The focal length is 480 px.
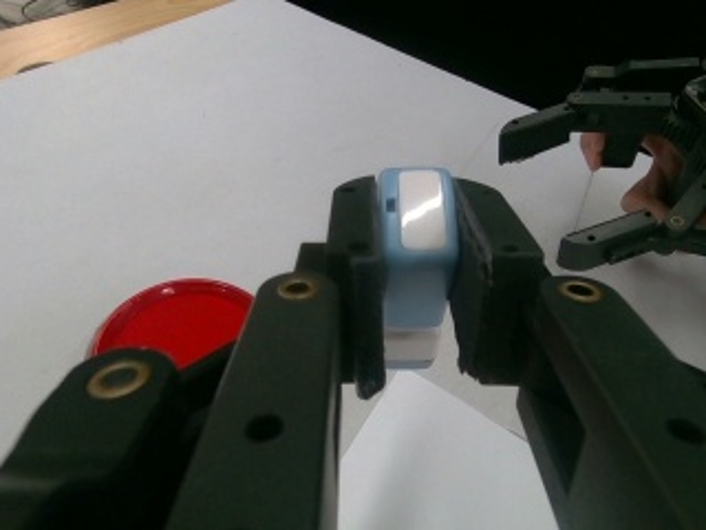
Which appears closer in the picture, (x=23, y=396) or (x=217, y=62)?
(x=23, y=396)

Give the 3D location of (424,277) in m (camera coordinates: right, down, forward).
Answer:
(0.016, 0.003, 0.104)

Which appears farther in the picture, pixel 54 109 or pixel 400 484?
pixel 54 109

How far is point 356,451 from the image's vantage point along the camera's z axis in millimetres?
204

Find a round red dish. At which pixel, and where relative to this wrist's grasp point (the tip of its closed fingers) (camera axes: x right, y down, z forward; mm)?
(170,321), offset (-91, 30, 109)

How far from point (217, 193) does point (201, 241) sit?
0.139ft

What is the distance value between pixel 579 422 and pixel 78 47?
0.466 m

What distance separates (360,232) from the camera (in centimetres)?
9.2

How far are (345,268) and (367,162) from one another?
0.273 metres

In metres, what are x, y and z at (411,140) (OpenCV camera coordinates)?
(0.047, -0.099, 0.378)

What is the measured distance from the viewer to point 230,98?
14.51 inches

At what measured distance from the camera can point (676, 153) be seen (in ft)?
0.835

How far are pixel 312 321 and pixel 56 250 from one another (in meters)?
0.226

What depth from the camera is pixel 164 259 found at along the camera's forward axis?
0.255 meters

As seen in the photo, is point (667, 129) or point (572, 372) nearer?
point (572, 372)

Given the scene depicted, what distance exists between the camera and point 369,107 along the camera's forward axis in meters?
0.401

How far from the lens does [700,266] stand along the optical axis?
0.335 meters

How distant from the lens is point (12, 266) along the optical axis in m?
0.236
